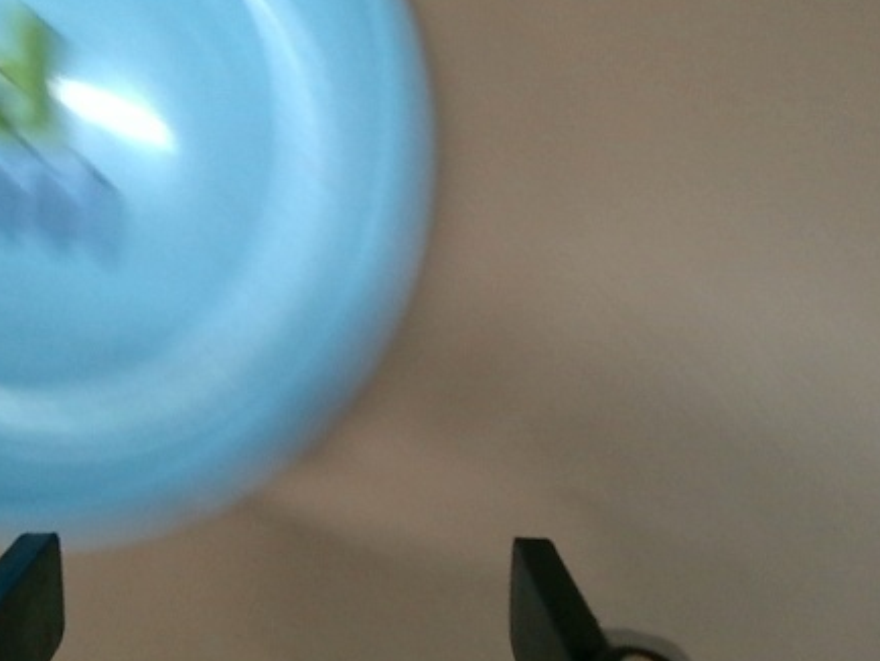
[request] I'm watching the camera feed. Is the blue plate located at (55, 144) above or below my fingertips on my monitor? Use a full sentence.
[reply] The blue plate located at (55, 144) appears above the fingertips in the photo.
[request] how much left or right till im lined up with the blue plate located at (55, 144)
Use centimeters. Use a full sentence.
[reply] With respect to the gripper tips, the lateral displacement of the blue plate located at (55, 144) is 6.3 cm left.
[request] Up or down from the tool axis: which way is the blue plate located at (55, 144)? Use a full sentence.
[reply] In the gripper's frame, the vertical direction toward the blue plate located at (55, 144) is up.
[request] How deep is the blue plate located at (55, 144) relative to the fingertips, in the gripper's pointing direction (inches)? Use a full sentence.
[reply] Measured along the approach axis, the fingertips are short of the blue plate located at (55, 144) by 2.0 in.
